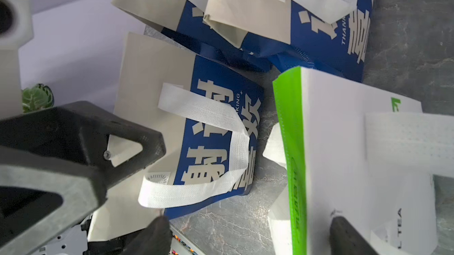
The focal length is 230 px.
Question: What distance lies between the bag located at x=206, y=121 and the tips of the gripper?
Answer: 6.4 inches

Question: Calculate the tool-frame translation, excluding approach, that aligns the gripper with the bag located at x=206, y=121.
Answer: left by 1.8 inches; down by 1.6 inches

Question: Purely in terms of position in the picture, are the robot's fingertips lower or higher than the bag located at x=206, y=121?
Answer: lower

